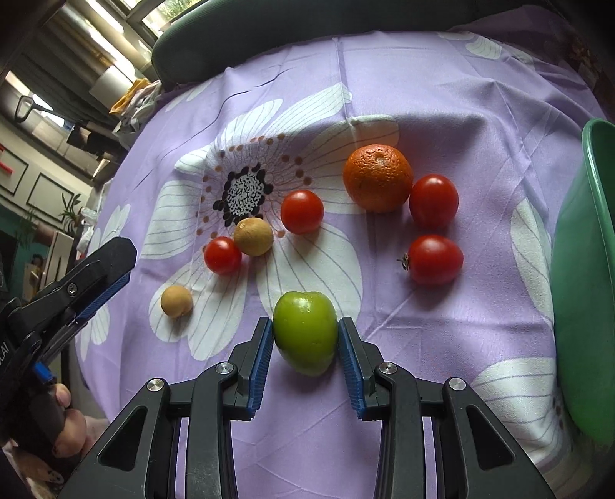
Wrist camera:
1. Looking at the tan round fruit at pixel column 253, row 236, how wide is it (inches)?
1.1 inches
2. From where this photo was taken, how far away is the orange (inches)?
4.6 inches
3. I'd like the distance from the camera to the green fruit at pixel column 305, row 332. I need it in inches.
4.3 inches
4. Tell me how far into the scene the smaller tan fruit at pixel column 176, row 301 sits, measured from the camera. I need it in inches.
6.1 inches
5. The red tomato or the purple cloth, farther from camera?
the purple cloth
